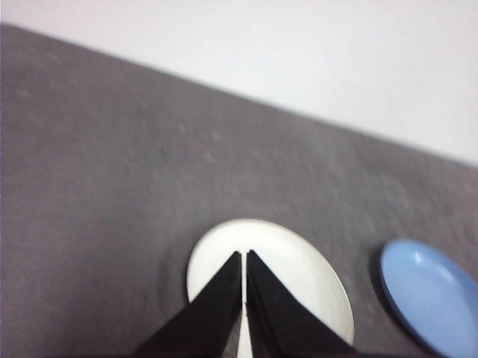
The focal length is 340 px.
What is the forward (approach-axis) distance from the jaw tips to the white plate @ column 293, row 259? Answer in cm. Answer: 28.7
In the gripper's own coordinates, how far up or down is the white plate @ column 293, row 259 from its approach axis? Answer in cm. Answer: down 19.1
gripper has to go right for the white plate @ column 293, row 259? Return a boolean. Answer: true
